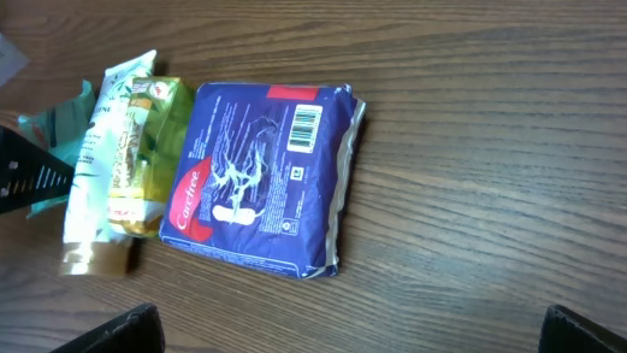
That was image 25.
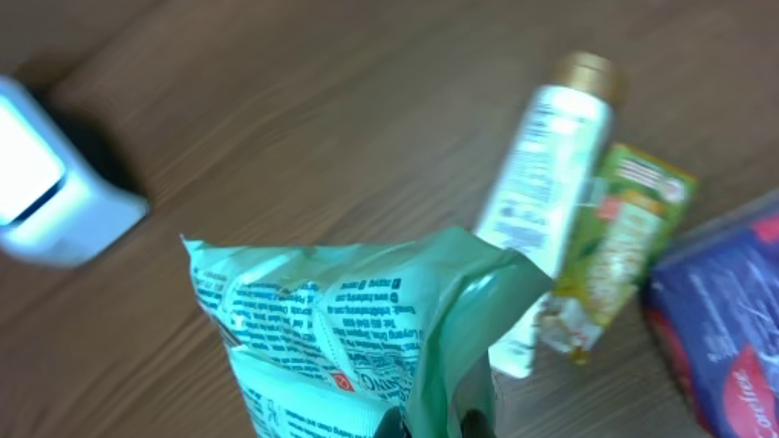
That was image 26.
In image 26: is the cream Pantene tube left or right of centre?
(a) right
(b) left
a
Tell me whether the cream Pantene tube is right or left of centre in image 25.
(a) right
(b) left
b
